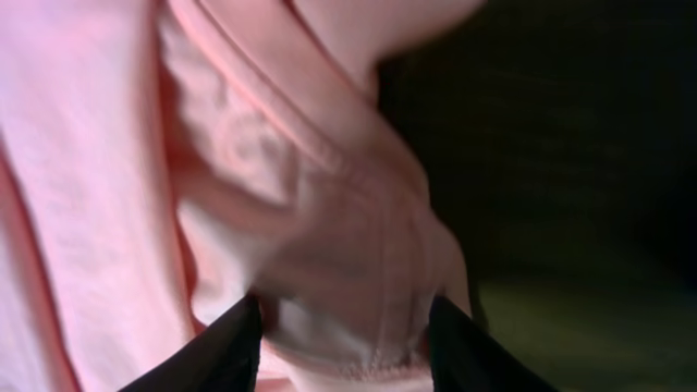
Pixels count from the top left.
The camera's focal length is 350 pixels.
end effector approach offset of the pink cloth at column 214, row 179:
2.8 cm
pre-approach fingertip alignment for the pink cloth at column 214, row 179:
4.0 cm to the left / 3.0 cm up
